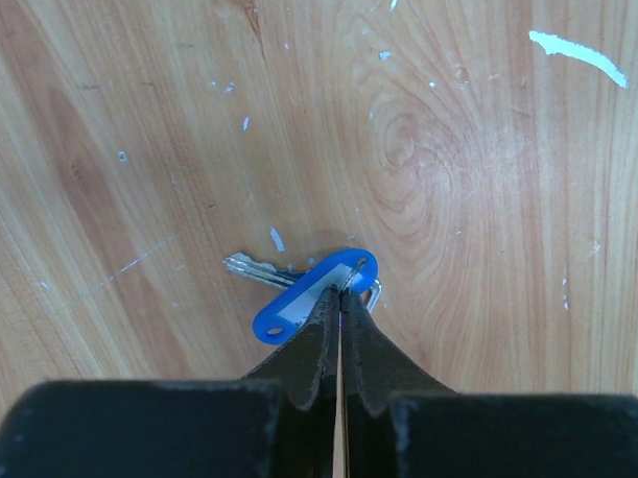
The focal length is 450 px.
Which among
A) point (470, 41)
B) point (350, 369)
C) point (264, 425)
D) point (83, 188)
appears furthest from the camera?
point (83, 188)

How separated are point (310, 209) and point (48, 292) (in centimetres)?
9.7

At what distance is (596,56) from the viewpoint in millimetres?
126

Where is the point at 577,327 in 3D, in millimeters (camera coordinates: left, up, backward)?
(-95, -32, -158)

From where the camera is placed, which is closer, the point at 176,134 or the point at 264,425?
the point at 264,425

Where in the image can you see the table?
(542, 220)

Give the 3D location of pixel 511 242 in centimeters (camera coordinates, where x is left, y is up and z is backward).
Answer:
(-6.4, -0.1, -14.8)

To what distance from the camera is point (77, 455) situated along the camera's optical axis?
0.103 ft

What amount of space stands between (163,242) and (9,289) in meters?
0.059

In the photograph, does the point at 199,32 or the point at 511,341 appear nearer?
the point at 199,32

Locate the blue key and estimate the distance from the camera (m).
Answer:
(291, 307), 0.153 m

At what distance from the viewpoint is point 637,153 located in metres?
0.135

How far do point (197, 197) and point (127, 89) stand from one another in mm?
37

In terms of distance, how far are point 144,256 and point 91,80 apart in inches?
2.21

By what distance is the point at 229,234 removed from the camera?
0.151 meters

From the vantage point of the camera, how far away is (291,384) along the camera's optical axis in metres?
0.075

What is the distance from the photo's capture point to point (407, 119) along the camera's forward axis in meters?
0.135

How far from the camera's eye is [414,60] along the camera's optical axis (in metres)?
0.129

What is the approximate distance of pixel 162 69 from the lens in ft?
0.438
